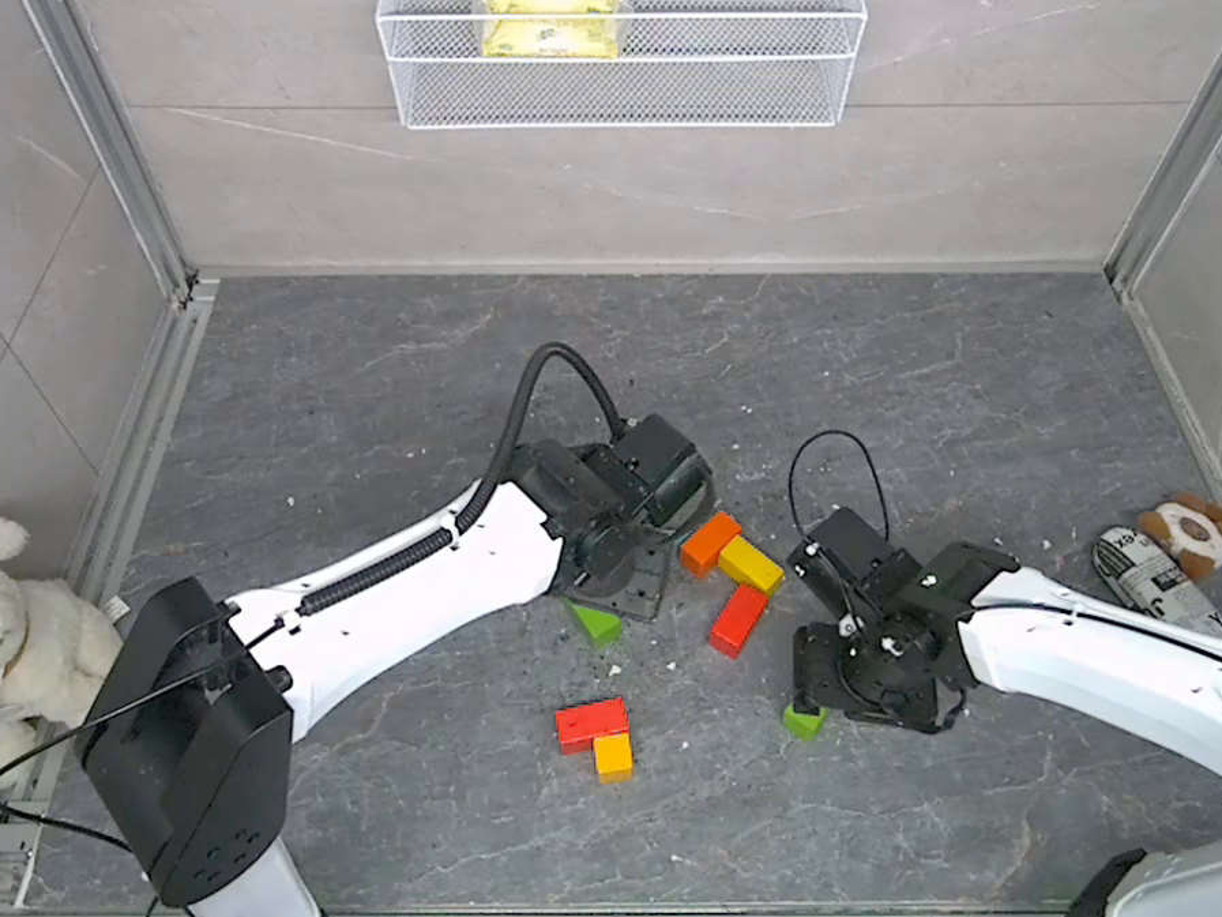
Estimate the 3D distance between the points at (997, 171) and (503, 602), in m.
0.862
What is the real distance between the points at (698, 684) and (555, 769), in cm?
14.9
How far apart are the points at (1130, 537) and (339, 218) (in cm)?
93.7
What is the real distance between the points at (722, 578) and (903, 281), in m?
0.485
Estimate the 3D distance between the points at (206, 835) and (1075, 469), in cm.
91.9
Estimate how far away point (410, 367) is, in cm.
114.2
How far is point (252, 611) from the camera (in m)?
0.472
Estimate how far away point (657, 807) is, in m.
0.836
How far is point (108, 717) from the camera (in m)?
0.473
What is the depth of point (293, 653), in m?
0.462
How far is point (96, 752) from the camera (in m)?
0.474
